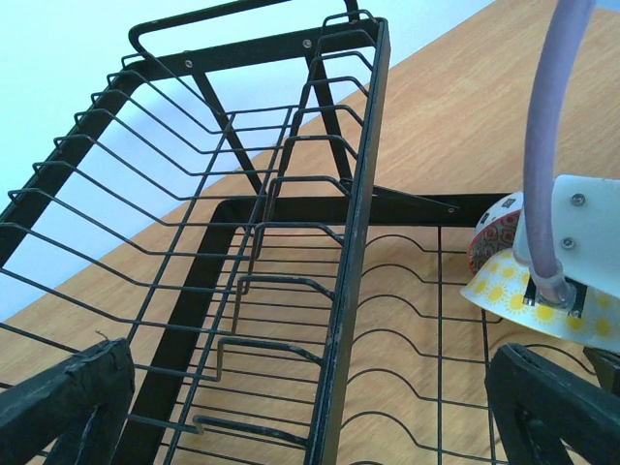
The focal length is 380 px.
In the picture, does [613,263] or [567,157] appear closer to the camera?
[613,263]

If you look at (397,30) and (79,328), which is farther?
(397,30)

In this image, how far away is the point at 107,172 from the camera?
18.53 inches

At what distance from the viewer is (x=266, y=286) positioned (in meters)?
0.44

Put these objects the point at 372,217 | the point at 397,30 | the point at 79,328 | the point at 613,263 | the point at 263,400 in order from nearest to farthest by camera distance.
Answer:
1. the point at 613,263
2. the point at 263,400
3. the point at 372,217
4. the point at 79,328
5. the point at 397,30

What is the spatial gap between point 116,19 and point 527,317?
17.62 inches

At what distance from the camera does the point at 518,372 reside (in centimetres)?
8.1

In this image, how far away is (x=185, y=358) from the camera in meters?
0.39

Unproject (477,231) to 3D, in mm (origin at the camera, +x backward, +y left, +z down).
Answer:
(-311, -140, 1)

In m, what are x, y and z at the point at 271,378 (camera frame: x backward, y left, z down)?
(-0.372, 0.035, 0.146)

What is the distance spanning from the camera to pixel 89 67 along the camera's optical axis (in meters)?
0.39

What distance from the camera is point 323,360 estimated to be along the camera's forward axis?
0.400 ft

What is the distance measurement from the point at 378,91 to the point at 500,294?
16.5 cm

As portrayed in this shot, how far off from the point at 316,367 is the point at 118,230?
1.130ft

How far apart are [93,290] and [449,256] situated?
1.474 ft

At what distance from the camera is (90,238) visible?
513mm

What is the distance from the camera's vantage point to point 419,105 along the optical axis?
1.817ft

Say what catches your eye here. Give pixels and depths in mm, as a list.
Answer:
- sun bowl (513, 292): 255 mm
- rack rail (354, 292): 141 mm
